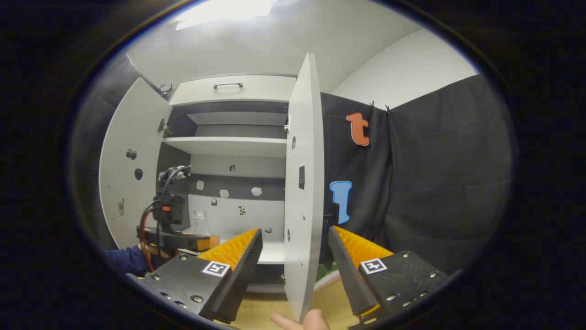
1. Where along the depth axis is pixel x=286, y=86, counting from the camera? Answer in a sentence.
That's 18.5 inches.
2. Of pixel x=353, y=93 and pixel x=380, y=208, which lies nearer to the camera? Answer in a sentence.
Pretty sure it's pixel x=380, y=208.
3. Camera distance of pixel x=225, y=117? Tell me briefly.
23.1 inches from the camera.
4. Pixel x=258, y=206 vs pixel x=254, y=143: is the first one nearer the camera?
No.
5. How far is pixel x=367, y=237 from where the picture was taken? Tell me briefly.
34.7 inches.
